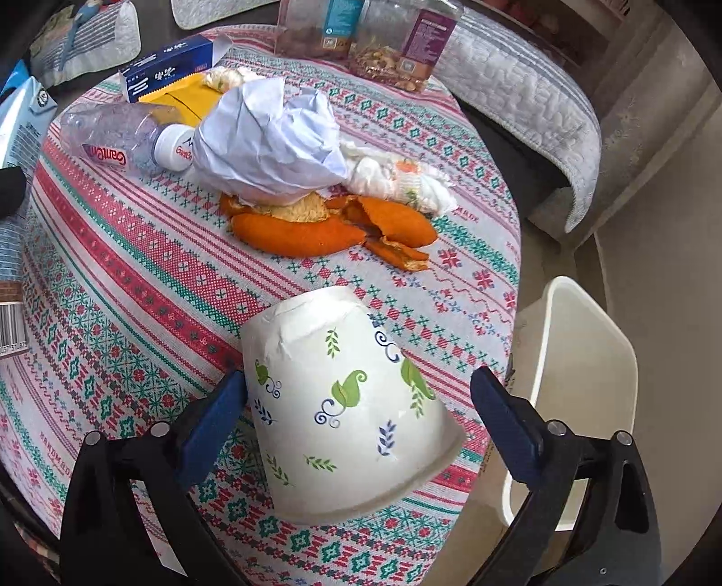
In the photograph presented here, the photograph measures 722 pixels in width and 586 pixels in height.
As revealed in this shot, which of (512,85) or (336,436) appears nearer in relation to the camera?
(336,436)

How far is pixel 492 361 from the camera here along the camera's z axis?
0.521 ft

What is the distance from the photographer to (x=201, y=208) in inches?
5.87

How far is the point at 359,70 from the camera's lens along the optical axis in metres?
0.244

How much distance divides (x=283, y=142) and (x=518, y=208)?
46.3cm

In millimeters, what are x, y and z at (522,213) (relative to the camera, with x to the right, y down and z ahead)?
(296, -149, 436)

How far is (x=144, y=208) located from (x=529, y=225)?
0.786m

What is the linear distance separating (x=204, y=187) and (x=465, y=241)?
0.185 meters

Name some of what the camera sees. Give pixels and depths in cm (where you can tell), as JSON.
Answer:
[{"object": "paper cup", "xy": [348, 410], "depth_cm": 8.2}, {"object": "white bin", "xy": [582, 374], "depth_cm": 28.4}, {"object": "plastic bottle", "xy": [118, 140]}]

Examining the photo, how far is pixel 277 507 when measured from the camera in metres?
0.077

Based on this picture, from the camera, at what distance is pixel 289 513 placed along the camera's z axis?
73mm

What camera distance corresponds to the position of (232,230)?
14.9 cm

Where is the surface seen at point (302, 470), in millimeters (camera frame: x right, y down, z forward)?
(-19, 57, 75)

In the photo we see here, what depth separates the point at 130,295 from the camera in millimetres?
119

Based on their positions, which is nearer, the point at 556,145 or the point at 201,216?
the point at 201,216

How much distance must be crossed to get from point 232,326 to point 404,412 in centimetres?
9.4

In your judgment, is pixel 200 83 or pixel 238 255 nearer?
pixel 238 255

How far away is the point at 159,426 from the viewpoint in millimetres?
62
